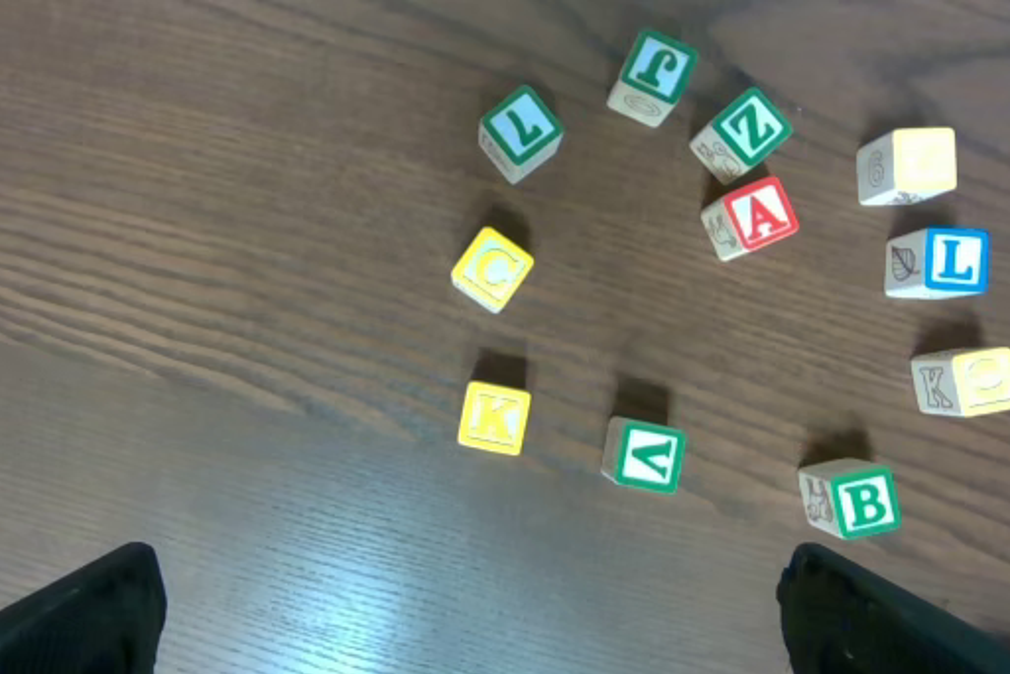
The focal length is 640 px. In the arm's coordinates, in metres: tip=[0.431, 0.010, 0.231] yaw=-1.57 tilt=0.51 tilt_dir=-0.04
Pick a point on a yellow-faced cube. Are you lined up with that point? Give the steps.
Yellow-faced cube: at (493, 267)
Spot straight below the gripper: (452, 444)
Gap right in the image: about 0.019 m
Gap up in the image: about 0.086 m
Image right, in the arm's axes = (cos(yaw), sin(yaw)) = (cos(-1.57), sin(-1.57)) = (0.001, -1.000)
Image up, in the arm's axes = (-sin(yaw), cos(yaw)) = (1.000, 0.001)
Move = gap right * image right + gap up * image up = 0.019 * (0.001, -1.000) + 0.086 * (1.000, 0.001) = (0.086, -0.019) m
New position = tip + move = (0.431, 0.010) + (0.086, -0.019) = (0.517, -0.009) m
Distance to move = sqrt(0.086^2 + (-0.019)^2) = 0.088 m
Lined up (within 0.02 m)? 0.088 >= 0.02, so no
